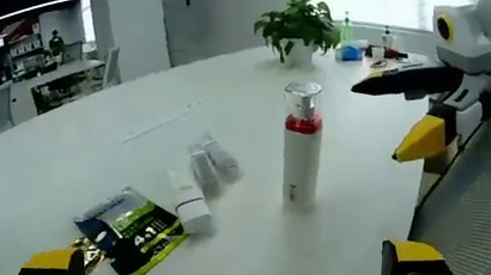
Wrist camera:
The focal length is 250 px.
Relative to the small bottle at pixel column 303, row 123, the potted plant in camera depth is farther.
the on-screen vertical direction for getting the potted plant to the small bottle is down
